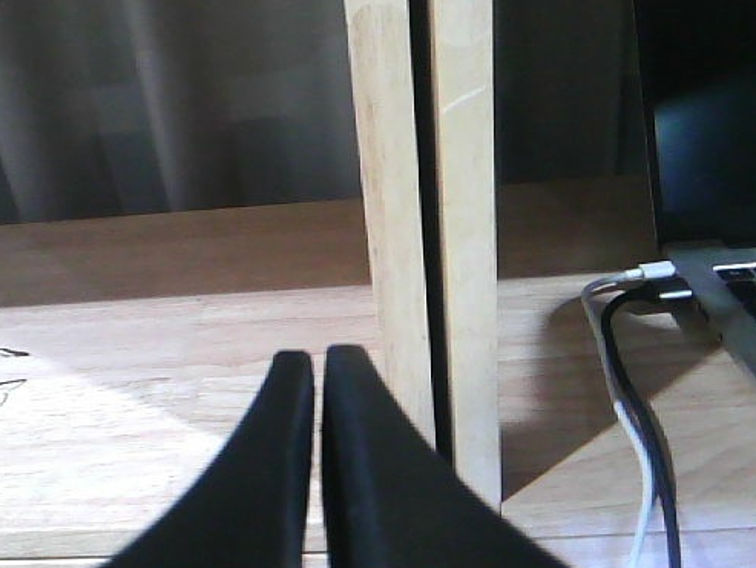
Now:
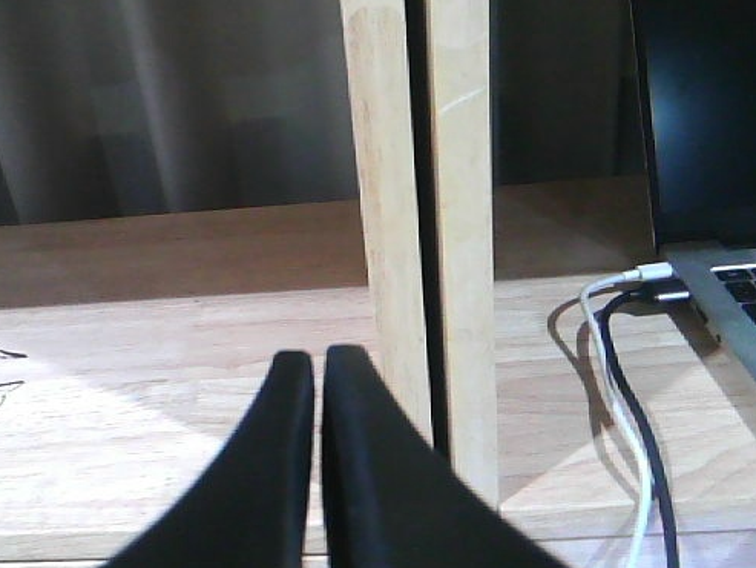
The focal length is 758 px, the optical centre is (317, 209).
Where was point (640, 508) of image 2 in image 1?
[641, 507]
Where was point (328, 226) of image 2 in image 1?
[330, 225]
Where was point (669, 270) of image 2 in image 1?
[671, 269]
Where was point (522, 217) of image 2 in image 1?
[524, 216]
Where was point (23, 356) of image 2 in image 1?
[25, 355]
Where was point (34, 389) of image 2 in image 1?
[36, 387]
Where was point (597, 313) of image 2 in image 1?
[598, 312]
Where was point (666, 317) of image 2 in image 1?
[668, 315]
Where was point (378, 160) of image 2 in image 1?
[381, 158]
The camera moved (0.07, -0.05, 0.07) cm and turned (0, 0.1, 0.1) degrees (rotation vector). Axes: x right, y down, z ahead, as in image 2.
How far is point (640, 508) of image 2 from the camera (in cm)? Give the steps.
In image 1: (641, 507)
Lens distortion: small
Corrected for the turn = (641, 507) rotated by (0, -0.1, -0.1) degrees = (640, 506)
Parallax in y = 506 - 508 = -2 px, too small to triangulate
Estimated depth ~ 30.0 cm
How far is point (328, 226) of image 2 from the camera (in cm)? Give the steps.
In image 1: (330, 225)
Lens distortion: small
Corrected for the turn = (330, 225) rotated by (0, -0.1, -0.1) degrees = (329, 225)
Parallax in x = 329 - 328 = 1 px, too small to triangulate
Estimated depth ~ 54.4 cm
